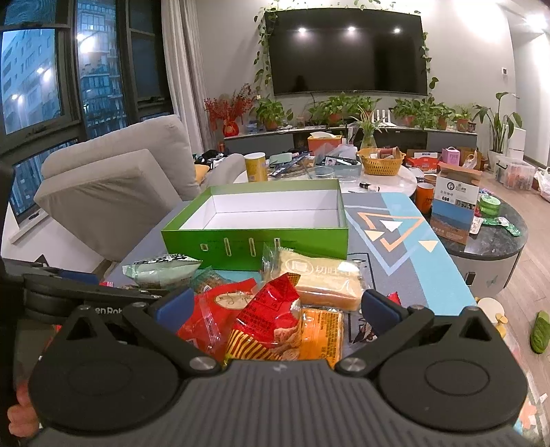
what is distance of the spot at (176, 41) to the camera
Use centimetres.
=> 170 centimetres
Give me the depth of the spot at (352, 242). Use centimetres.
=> 40 centimetres
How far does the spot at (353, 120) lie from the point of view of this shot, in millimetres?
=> 2172 millimetres
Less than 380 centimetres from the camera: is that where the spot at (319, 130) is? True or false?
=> True
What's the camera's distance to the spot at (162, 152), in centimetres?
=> 59 centimetres
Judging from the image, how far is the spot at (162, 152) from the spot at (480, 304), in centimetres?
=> 94 centimetres
